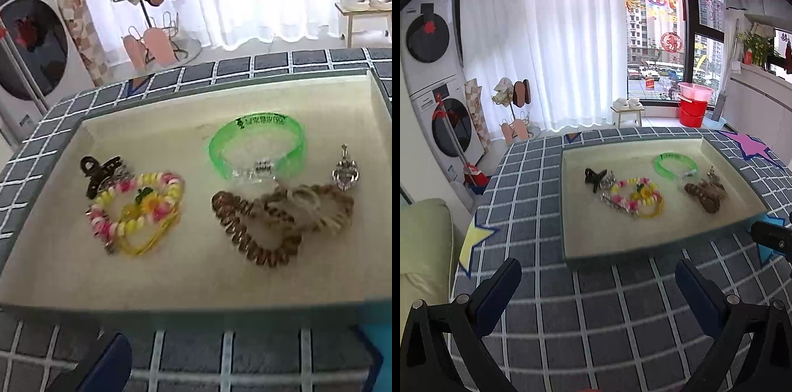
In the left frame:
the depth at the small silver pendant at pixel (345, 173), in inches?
I'd estimate 9.0 inches.
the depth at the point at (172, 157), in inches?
I'd estimate 12.0 inches.
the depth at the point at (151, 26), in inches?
I'd estimate 69.4 inches.
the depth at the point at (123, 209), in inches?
I'd estimate 10.4 inches.
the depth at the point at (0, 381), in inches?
I'd estimate 8.5 inches.
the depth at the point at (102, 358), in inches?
I'd estimate 3.6 inches.
